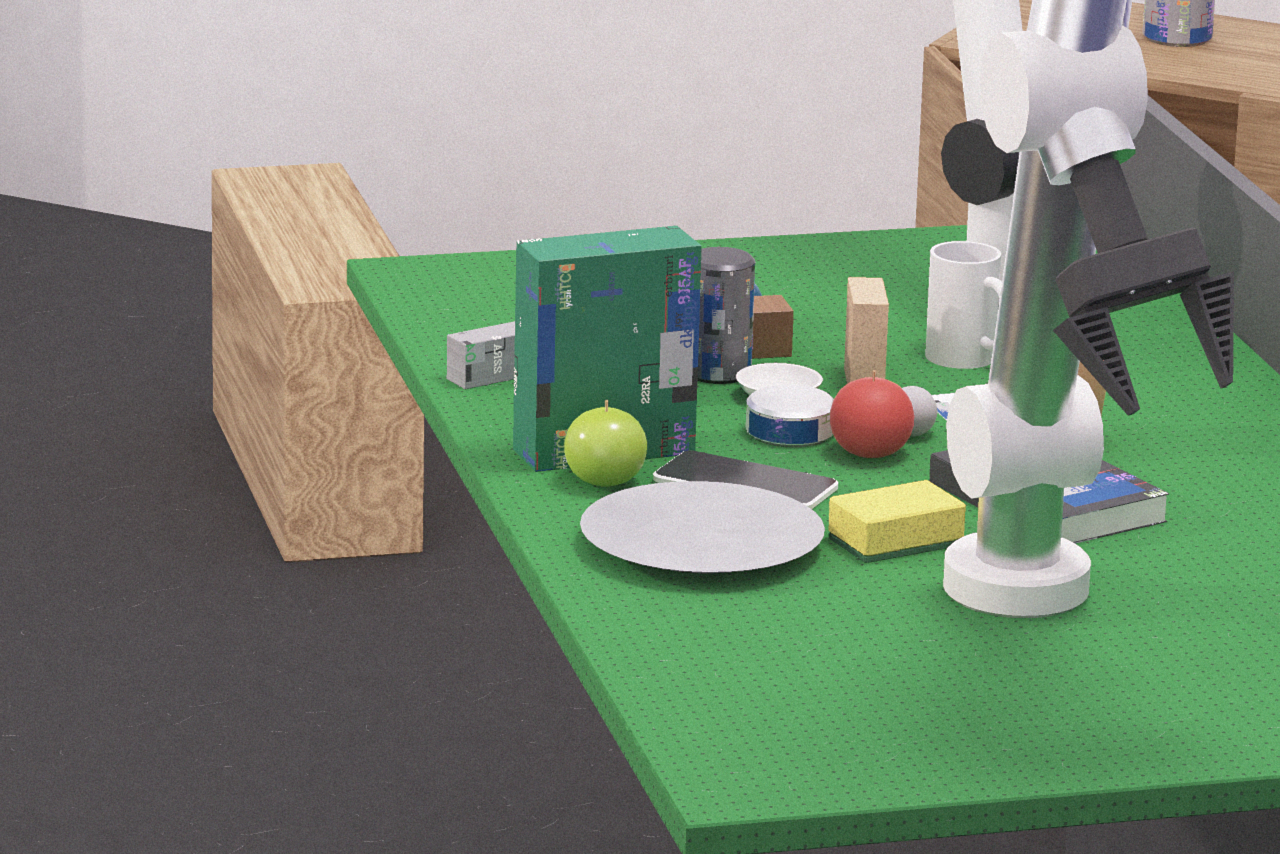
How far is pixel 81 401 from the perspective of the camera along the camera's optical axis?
7.17 m

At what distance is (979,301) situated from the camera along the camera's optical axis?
15.443 ft

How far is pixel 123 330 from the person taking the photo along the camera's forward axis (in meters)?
7.48

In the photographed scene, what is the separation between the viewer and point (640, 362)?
14.546 ft

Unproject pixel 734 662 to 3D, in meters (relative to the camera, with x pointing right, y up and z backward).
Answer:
(0.080, -0.198, -4.028)

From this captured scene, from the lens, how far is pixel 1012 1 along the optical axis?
473.3 cm

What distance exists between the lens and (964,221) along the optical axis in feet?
19.07

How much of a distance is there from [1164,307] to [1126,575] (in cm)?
74.0

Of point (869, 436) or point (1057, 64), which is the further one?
point (869, 436)

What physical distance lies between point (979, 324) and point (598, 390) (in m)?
0.48

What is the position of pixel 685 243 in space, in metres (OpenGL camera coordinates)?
(0.042, 0.170, -4.418)

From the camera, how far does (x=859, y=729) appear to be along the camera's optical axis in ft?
12.81

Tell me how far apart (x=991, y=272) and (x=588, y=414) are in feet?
1.72

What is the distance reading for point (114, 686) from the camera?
6.19 m

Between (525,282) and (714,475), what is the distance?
24.9 cm

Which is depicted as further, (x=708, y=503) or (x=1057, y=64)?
(x=708, y=503)

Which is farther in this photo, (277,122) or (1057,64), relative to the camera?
(277,122)

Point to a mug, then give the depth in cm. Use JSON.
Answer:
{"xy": [962, 304], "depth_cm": 470.5}

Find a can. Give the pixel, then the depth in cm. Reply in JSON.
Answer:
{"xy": [789, 416], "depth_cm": 449.6}
